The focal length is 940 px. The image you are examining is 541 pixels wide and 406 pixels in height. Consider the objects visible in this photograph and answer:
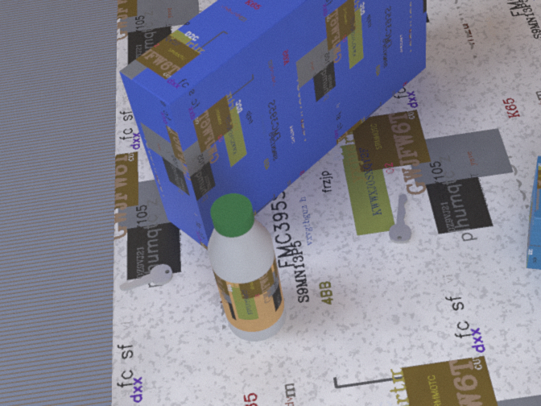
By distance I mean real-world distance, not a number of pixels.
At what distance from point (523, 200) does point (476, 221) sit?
4.7cm

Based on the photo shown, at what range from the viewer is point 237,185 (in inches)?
31.35

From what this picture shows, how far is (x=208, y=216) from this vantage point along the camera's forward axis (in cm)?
78.7

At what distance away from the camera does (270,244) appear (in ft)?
2.27

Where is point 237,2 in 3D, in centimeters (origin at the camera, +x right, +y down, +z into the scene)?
(-2.6, -15.8, 74.2)

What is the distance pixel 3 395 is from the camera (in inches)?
60.00

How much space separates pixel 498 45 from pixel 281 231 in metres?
0.31

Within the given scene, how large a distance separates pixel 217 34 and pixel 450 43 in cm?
32.4

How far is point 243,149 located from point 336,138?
0.13 m

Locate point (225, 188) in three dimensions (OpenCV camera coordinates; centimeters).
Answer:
(-3.8, -1.2, 78.5)

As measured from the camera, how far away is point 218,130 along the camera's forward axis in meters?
0.74

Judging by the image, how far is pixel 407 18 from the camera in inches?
33.86

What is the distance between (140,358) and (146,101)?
0.691ft

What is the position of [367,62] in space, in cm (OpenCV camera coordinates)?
(8.8, -12.7, 84.7)

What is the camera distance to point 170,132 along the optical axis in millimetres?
711

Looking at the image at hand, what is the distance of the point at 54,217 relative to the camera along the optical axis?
174.9 centimetres

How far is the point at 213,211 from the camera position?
26.26 inches
